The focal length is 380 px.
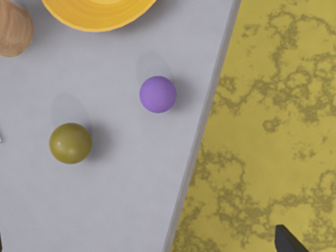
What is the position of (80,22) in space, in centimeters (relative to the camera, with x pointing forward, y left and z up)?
(37.1, 8.4, 10.0)

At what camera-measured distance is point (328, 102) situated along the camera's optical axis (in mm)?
1115

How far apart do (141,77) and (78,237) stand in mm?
170

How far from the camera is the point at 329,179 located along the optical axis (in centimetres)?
110.6

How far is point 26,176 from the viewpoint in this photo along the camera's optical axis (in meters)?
0.404

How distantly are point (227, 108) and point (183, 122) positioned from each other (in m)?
0.866

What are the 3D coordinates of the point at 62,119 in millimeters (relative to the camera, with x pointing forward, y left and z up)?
(394, 108, 7)

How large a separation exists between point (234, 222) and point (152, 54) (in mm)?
922

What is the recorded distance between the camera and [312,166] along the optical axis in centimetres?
112.1

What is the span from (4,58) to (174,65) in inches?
7.55

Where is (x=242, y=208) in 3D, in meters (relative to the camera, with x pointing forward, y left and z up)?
(1.177, -0.233, -0.257)

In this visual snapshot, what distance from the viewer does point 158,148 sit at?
0.363 metres

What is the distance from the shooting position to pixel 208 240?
120.3 cm

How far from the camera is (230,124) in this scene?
47.18 inches

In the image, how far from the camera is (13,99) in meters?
0.413

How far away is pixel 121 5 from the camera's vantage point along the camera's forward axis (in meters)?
0.372
